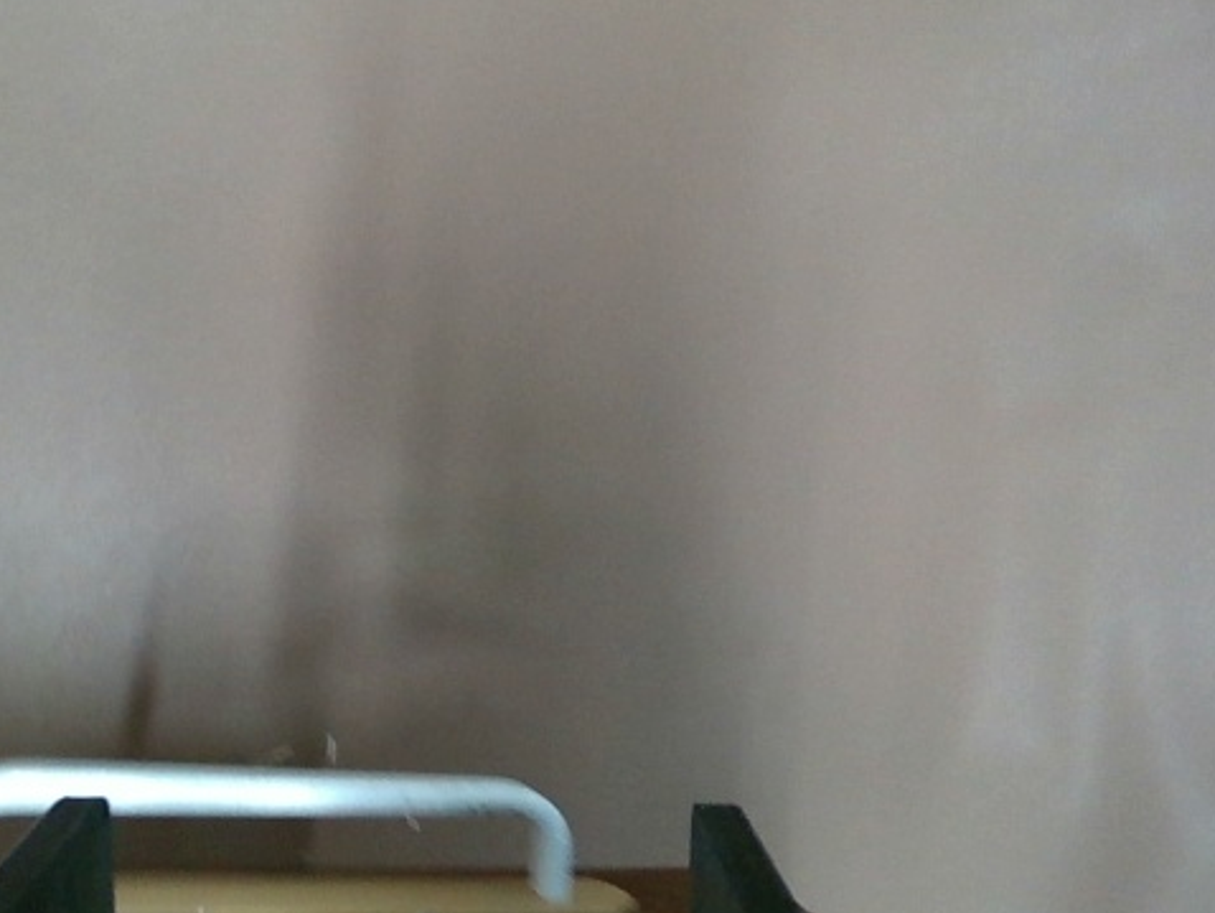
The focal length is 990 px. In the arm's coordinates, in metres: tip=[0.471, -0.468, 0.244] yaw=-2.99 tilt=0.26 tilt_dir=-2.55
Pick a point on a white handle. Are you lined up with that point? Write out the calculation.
White handle: pixel (8, 787)
Spot straight below the gripper: (302, 618)
Offset right in the picture: about -0.092 m
Offset up in the picture: about -0.029 m
Picture right, in the arm's axes = (cos(yaw), sin(yaw)) = (cos(-2.99), sin(-2.99)) = (-0.989, -0.151)
Picture up, in the arm's axes = (-sin(yaw), cos(yaw)) = (0.151, -0.989)
Move = offset right * picture right + offset up * picture up = -0.092 * (-0.989, -0.151) + (-0.029) * (0.151, -0.989) = (0.087, 0.043) m
New position = tip + move = (0.471, -0.468) + (0.087, 0.043) = (0.558, -0.425) m
Length of the move = sqrt(0.087^2 + 0.043^2) = 0.097 m
Lined up (within 0.02 m)? 0.097 >= 0.02, so no
